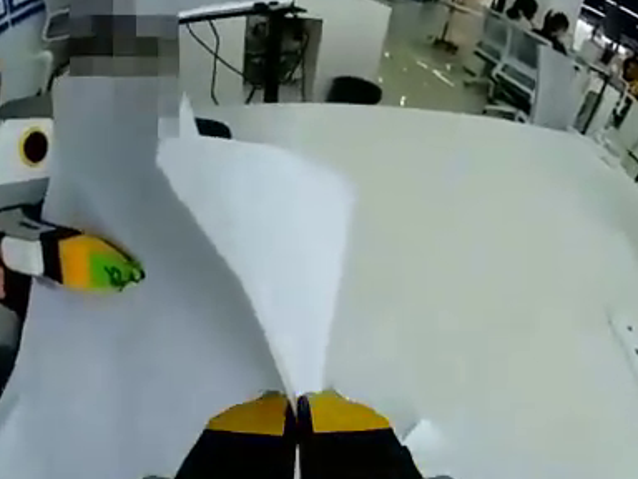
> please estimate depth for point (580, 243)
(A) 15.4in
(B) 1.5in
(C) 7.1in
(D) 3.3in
A
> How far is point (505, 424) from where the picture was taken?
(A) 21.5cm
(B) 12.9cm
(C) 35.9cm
A
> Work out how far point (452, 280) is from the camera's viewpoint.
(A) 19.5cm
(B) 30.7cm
B
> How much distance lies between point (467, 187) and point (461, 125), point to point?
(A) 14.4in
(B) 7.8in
B
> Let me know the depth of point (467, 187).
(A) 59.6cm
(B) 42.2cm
B
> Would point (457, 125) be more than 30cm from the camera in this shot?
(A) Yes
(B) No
A
